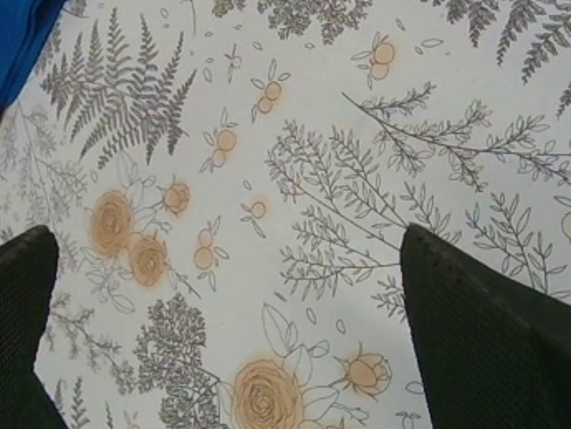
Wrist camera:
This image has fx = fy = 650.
The nearer to the camera, of point (x=500, y=4) and point (x=110, y=423), is point (x=500, y=4).
Between point (x=262, y=201) and point (x=124, y=181), the distance is 10.5 cm.
In camera coordinates, point (x=403, y=330) has a depth of 26.4 cm.
Out of point (x=124, y=181) and point (x=364, y=77), the one further from the camera is point (x=124, y=181).
A string stretched from point (x=384, y=120) to point (x=110, y=423) would measure 22.5 cm.
The estimated depth of point (x=384, y=120) from the camera is 27.8 cm.
The vector from point (x=364, y=77) to point (x=500, y=4) has a length of 6.3 cm.
Looking through the camera, point (x=262, y=201) is about 31.4 cm away.
